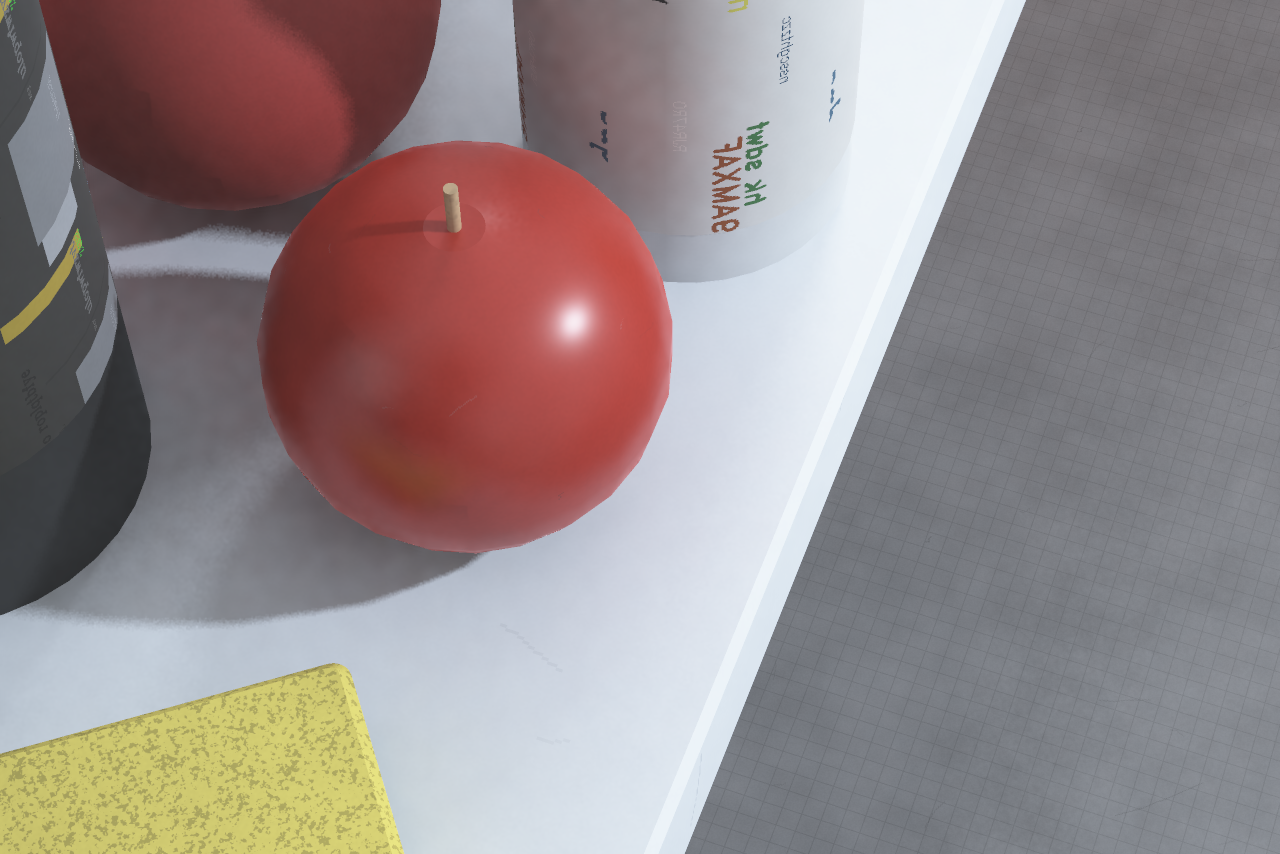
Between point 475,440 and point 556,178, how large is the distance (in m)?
0.051

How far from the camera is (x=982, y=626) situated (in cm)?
146.8

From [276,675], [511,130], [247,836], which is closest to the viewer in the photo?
[247,836]

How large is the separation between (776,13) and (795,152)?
0.138 feet

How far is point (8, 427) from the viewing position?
1.555 ft

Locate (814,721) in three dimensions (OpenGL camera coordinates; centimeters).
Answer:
(9.0, -15.1, -143.7)

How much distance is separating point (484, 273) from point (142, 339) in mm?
105

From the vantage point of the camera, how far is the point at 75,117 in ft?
1.726

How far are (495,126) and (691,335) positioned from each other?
0.067m

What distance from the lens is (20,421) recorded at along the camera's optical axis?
0.475 metres

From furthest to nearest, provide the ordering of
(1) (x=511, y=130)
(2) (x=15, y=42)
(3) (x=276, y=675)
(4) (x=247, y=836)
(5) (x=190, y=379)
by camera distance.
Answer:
(1) (x=511, y=130) → (5) (x=190, y=379) → (3) (x=276, y=675) → (4) (x=247, y=836) → (2) (x=15, y=42)

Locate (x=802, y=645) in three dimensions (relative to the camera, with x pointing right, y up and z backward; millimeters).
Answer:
(85, -114, -1463)

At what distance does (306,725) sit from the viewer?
47.1 centimetres

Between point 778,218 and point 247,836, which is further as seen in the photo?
point 778,218

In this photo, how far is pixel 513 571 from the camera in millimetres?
517

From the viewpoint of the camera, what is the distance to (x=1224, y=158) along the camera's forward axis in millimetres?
1649

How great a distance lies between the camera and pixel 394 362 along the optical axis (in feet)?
1.537

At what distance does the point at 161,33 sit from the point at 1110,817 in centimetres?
98.9

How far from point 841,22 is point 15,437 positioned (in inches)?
6.57

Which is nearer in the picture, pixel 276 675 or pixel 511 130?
pixel 276 675

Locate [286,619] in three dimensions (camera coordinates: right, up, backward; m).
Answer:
(-0.065, -0.035, -0.511)

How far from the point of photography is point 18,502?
1.608 feet
